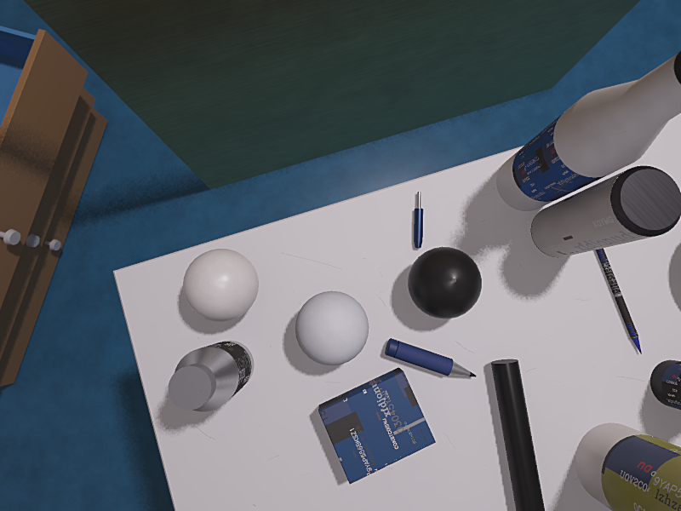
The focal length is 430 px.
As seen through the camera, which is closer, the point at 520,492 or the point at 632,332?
the point at 520,492

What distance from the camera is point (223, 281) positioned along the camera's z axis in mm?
362

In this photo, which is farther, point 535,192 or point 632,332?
point 632,332

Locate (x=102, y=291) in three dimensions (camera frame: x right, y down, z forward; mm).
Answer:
(-606, 92, 1096)

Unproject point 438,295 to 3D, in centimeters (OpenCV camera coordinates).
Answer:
(8.4, 3.5, 37.0)

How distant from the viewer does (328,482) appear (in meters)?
0.407

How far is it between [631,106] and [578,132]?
0.039 metres

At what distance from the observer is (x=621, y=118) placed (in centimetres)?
27.7

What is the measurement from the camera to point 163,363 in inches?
16.39

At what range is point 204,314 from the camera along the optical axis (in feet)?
1.224

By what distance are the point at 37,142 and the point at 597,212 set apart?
0.881m

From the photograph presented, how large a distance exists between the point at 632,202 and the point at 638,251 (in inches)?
6.63

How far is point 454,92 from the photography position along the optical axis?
1.012 meters

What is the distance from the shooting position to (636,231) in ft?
1.015

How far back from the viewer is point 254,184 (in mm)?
1141

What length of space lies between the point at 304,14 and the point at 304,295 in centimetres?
40.5
